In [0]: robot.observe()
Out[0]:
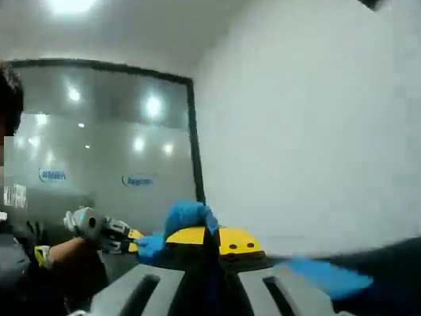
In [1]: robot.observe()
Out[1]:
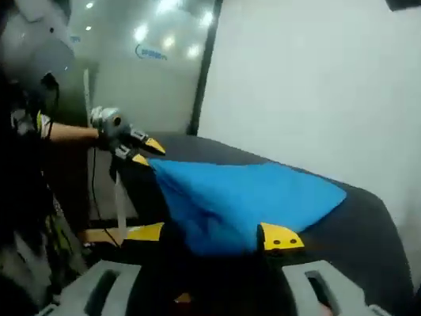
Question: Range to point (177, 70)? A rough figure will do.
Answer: It's 108 cm away.

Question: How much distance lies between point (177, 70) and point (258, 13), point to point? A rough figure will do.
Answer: 73 cm

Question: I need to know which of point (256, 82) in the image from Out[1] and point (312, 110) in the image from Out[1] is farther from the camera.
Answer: Point (256, 82) in the image from Out[1], I'd say.

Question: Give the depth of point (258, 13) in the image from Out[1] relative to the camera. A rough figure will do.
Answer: Somewhere near 78 cm.

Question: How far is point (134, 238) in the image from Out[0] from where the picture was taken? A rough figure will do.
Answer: 29 cm or so.

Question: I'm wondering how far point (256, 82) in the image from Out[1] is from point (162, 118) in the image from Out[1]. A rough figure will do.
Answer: My estimate is 69 cm.

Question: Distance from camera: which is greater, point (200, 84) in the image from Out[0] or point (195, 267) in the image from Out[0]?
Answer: The more distant is point (200, 84) in the image from Out[0].

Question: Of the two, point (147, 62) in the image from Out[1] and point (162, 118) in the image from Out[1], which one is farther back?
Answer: Point (162, 118) in the image from Out[1], it's more distant.

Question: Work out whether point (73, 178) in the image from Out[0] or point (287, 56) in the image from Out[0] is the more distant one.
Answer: I'd go with point (73, 178) in the image from Out[0].

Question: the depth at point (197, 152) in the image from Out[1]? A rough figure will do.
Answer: Depth: 63 cm.

